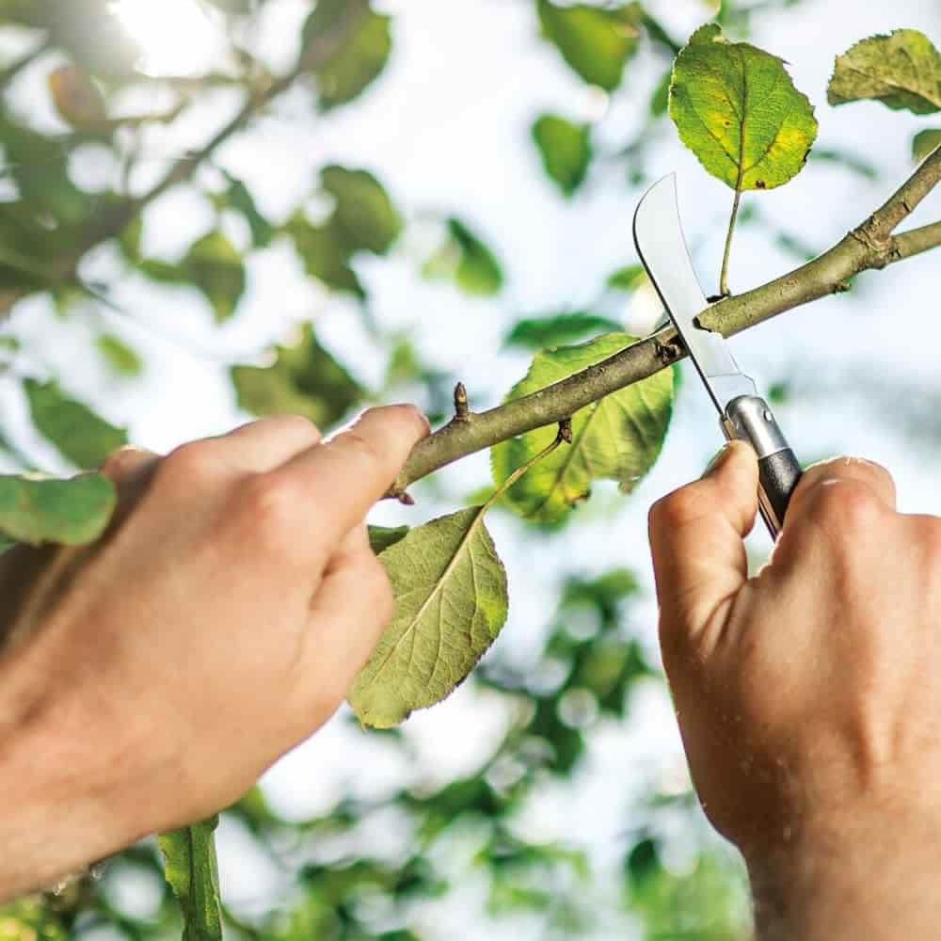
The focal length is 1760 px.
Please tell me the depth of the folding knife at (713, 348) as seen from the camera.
53cm
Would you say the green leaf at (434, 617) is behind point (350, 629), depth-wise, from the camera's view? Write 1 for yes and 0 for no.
1
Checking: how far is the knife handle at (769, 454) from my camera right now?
54cm
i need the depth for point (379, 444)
48cm
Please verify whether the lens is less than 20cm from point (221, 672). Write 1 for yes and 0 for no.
0
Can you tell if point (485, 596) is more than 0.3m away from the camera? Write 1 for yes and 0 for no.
1
